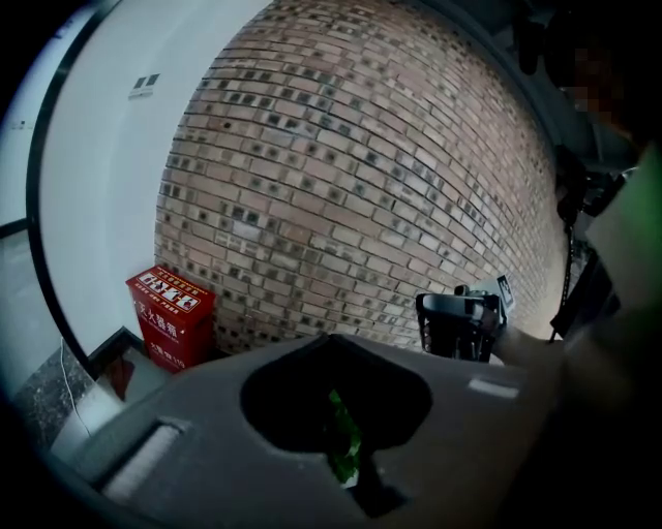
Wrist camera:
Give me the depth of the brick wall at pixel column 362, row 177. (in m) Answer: Somewhere near 0.529 meters.
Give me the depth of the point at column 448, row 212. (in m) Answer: Somewhere near 0.600 meters.
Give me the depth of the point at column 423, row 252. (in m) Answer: Somewhere near 0.649 meters.
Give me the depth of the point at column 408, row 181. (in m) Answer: Somewhere near 0.545 meters.
